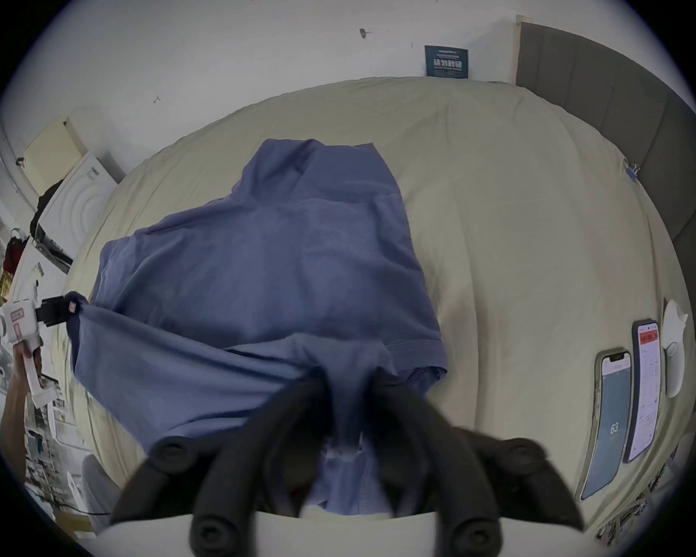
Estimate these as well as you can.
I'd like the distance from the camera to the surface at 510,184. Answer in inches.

7.7 inches

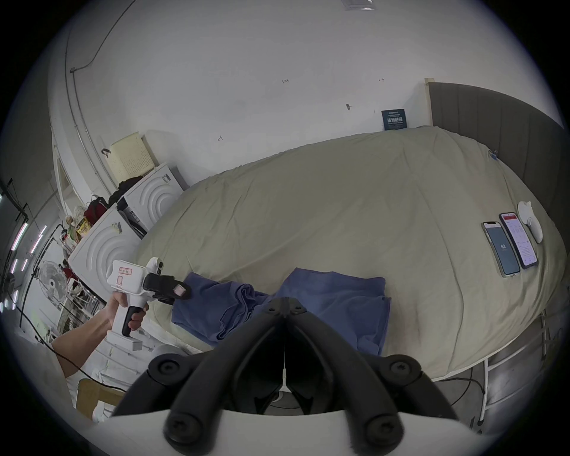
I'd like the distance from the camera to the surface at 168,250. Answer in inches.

24.1 inches

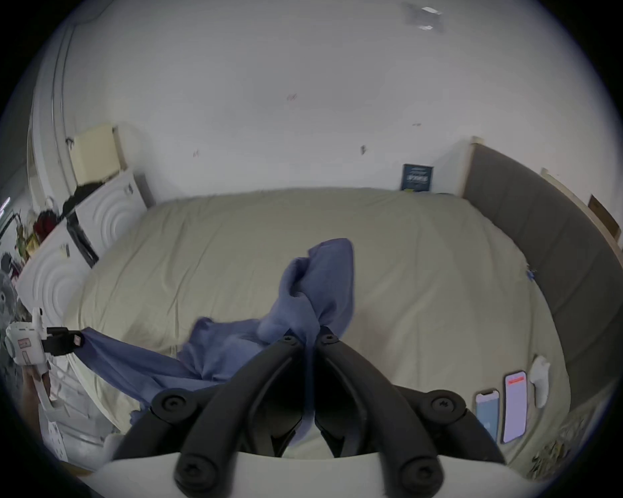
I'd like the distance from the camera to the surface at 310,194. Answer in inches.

34.3 inches

